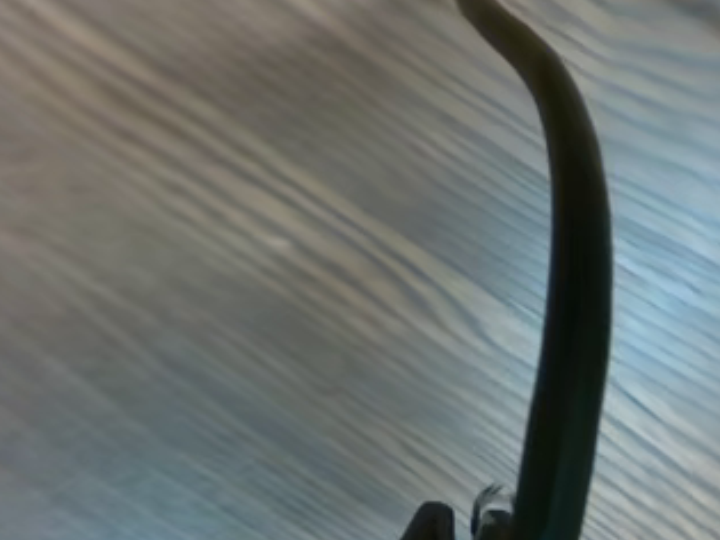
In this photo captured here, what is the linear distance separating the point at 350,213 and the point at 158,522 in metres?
0.116

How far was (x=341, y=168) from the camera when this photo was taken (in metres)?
0.236

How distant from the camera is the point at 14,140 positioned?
0.246 meters

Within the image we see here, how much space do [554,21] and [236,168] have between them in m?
0.109

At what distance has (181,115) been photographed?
240 mm

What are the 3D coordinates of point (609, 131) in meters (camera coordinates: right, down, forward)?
(0.079, -0.044, 0.226)

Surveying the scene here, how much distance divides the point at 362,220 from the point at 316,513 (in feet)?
0.310

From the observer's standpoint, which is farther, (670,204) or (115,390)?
(115,390)

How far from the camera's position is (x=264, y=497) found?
0.243 meters

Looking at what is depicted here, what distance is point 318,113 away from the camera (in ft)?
0.773

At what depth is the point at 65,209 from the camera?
0.804ft

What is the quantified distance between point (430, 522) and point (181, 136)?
0.181 metres

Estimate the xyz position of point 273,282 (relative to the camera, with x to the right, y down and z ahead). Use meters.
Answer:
(-0.026, 0.004, 0.239)

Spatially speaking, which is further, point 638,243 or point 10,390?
point 10,390

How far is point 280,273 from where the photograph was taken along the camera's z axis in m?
0.239

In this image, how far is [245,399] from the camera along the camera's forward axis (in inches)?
9.52

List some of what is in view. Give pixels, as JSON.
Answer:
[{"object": "cable", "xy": [565, 259]}]
